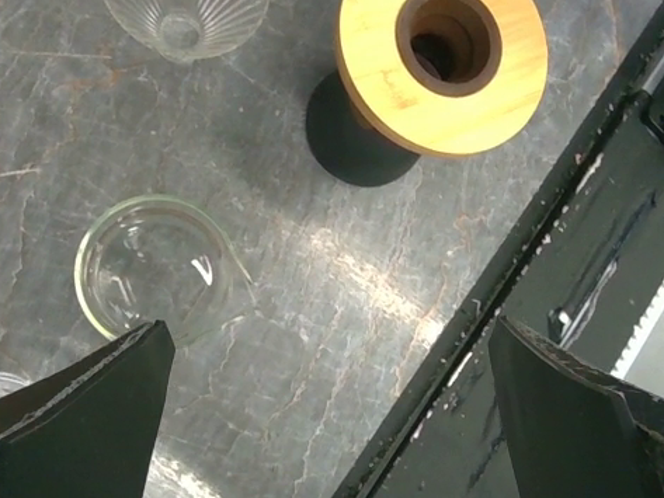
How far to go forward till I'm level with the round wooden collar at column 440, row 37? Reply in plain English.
The approach-axis offset between the TCP and the round wooden collar at column 440, row 37 is 8.7 in.
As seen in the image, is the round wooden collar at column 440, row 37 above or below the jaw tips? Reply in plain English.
The round wooden collar at column 440, row 37 appears above the jaw tips in the image.
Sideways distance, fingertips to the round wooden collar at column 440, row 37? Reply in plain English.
I need to move sideways to line up with the round wooden collar at column 440, row 37, and the move is 2.3 in right.
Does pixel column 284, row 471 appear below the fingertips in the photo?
Yes.
